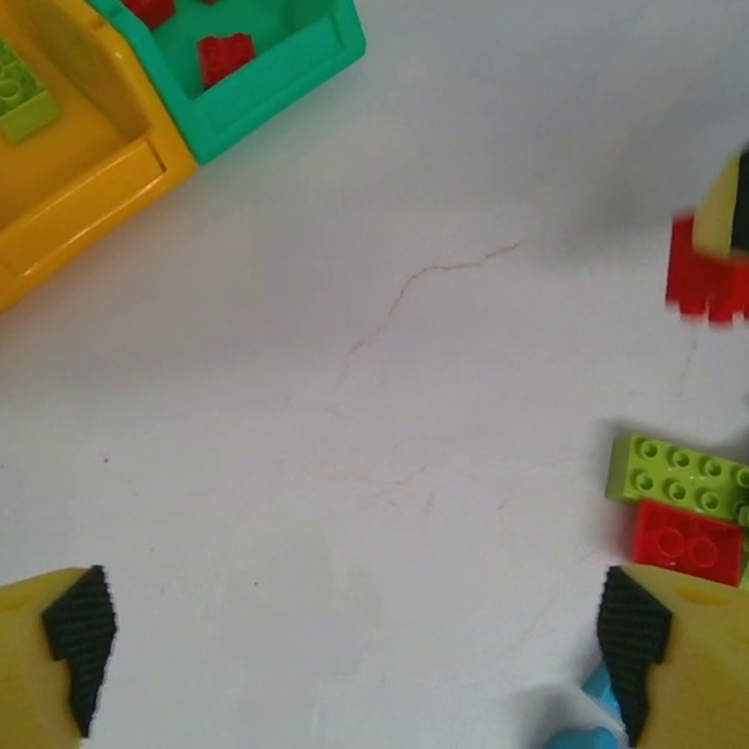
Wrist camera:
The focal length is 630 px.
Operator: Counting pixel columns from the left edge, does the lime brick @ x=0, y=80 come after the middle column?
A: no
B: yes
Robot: A
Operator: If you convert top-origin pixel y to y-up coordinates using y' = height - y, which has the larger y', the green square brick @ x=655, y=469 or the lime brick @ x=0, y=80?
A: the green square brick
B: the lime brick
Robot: B
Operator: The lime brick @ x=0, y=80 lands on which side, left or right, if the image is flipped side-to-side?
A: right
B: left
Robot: A
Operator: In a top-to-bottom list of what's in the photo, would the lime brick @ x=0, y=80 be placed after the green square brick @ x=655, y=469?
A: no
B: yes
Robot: A
